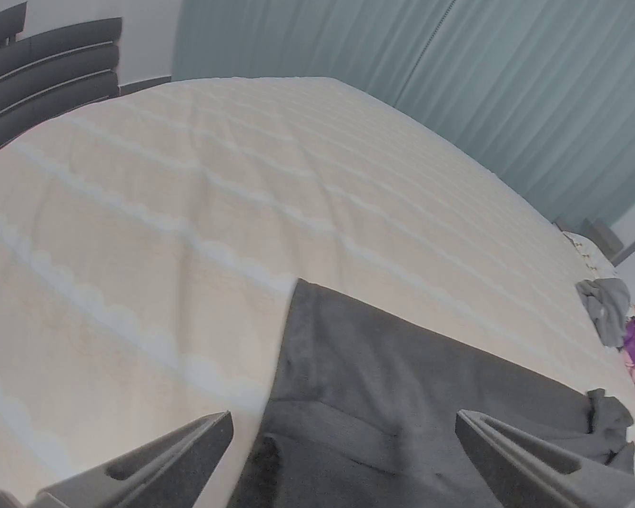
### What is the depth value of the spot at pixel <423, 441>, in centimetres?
10.9

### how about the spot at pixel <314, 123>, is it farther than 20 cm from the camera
Yes.

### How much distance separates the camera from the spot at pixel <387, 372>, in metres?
0.136

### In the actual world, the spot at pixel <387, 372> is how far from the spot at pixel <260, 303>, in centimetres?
9.0

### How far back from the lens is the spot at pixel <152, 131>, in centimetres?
25.0

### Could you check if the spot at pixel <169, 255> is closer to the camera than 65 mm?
No.

